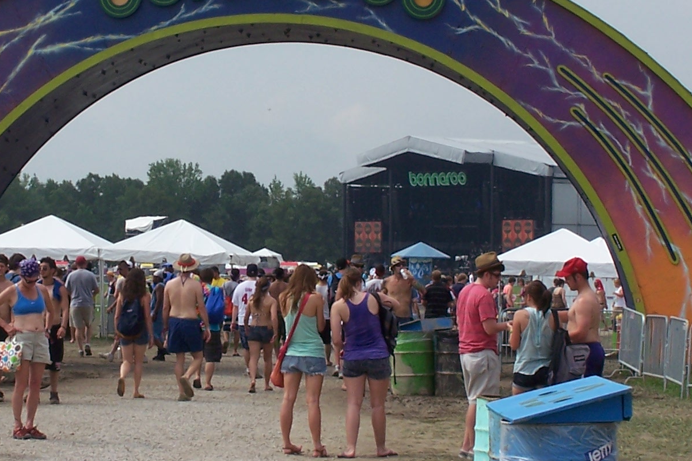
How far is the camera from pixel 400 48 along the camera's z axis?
795 inches

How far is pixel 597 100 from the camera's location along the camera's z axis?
1980 centimetres

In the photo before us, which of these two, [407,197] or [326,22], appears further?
[407,197]

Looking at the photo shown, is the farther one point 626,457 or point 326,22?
point 326,22

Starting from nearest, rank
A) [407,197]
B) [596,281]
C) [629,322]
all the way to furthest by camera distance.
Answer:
[629,322], [596,281], [407,197]

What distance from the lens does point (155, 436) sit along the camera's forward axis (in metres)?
12.2

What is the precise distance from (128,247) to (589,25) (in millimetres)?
15319

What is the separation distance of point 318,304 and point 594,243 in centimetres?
2509

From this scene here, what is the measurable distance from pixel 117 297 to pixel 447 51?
21.1 ft

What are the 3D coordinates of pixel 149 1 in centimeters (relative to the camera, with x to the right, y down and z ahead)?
(-299, -350, 2014)

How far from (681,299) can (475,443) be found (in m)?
12.4

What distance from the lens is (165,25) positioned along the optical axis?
20137 mm

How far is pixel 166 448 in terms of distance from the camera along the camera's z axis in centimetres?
1142

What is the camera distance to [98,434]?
12267mm

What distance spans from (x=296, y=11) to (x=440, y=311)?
500 centimetres

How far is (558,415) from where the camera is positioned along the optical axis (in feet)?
21.3

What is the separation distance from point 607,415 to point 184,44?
15.4 metres

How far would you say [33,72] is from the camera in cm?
2019

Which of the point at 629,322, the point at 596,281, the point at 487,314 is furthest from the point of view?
the point at 596,281

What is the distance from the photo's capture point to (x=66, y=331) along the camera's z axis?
24.2 meters

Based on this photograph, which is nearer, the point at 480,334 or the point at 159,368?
the point at 480,334

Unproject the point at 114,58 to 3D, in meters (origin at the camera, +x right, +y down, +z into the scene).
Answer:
(-3.56, -2.64, 20.31)

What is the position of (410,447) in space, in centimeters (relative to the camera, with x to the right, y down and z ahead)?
(56, 191, 1199)
